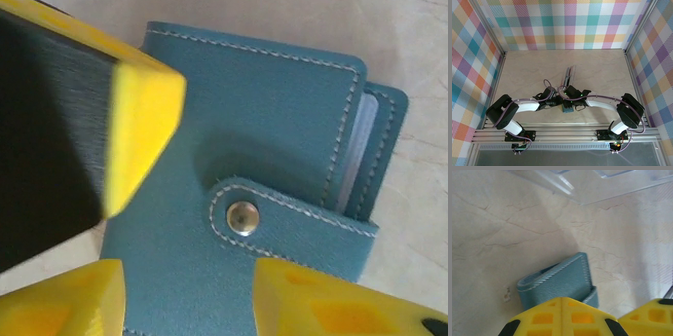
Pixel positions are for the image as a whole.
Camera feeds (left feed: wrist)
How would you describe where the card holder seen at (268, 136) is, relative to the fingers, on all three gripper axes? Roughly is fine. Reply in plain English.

You'd move 2 centimeters to the right, 2 centimeters up and 4 centimeters forward.

